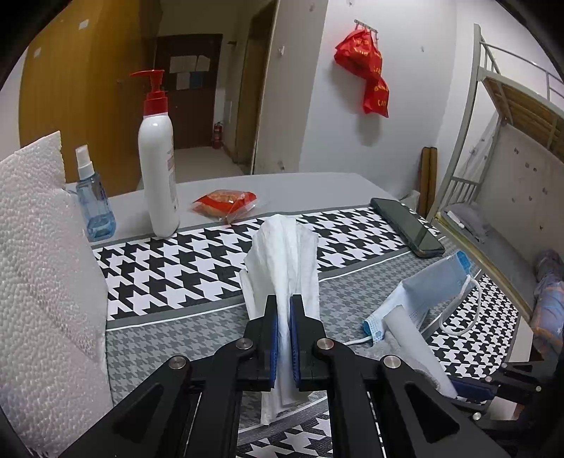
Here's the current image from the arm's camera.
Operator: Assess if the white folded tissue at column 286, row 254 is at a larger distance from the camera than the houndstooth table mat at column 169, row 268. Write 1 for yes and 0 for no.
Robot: 0
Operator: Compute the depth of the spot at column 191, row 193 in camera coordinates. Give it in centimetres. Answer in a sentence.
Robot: From the viewpoint of this photo, the spot at column 191, row 193 is 33.9 centimetres away.
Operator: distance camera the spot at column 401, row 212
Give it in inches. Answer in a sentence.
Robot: The camera is separated from the spot at column 401, row 212 by 14.4 inches.
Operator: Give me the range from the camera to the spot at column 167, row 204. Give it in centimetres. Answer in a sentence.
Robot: From where the picture was taken, the spot at column 167, row 204 is about 22.2 centimetres away.
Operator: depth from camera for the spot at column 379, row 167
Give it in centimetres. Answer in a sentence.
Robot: In camera coordinates, the spot at column 379, row 167 has a depth of 157.2 centimetres.
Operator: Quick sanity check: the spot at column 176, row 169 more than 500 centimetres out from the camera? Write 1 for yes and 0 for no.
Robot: 0
